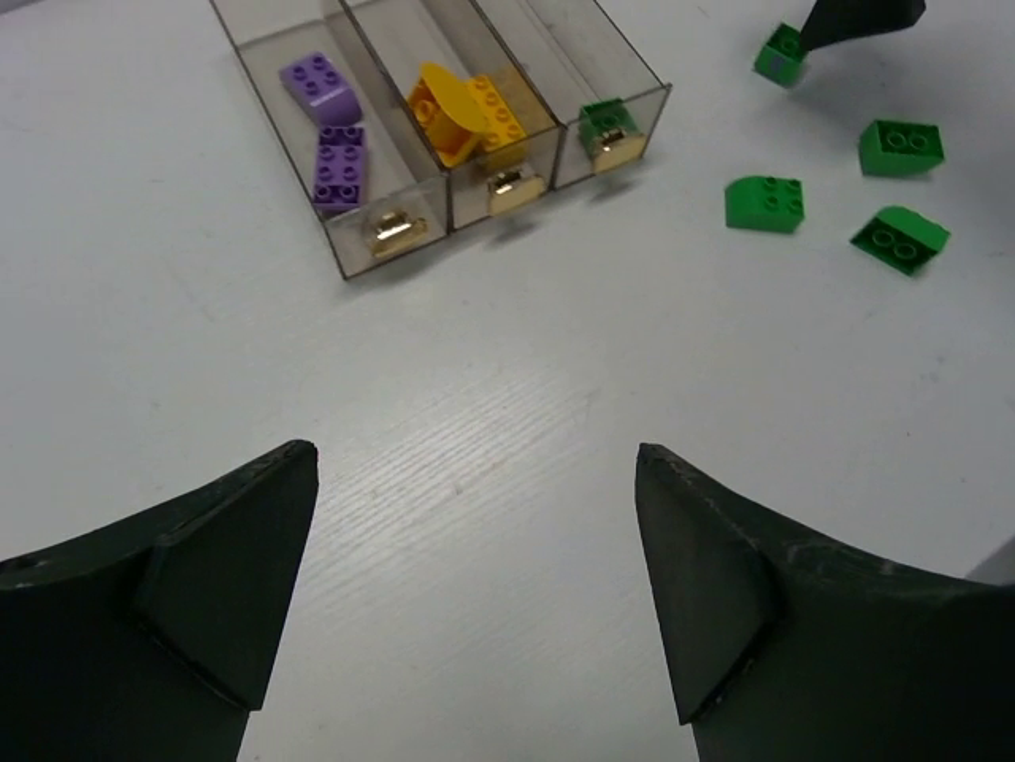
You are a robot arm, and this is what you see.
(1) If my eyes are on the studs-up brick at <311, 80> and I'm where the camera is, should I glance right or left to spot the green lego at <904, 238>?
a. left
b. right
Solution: b
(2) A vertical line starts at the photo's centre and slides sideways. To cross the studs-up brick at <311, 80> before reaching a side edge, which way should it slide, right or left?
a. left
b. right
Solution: a
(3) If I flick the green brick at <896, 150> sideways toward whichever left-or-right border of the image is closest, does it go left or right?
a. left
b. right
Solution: b
